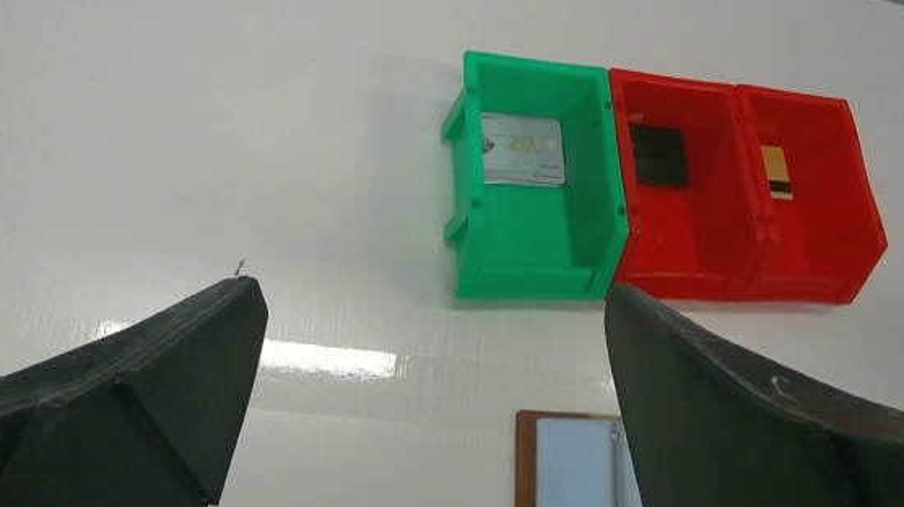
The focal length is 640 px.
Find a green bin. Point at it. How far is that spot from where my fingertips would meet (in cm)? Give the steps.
Where the fingertips would meet: at (432, 290), depth ≈ 15.0 cm
Green bin: at (530, 242), depth ≈ 52.4 cm
Ahead = object depth − fingertip depth = 52.4 − 15.0 = 37.4 cm
Right of the fingertips ≈ 6.9 cm
Down from the fingertips ≈ 0.2 cm
Distance = √(ahead² + right² + down²) = √(37.4² + 6.9² + 0.2²) = 38.0 cm
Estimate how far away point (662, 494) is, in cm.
10.6
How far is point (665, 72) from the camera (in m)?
0.624
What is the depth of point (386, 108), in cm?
53.4
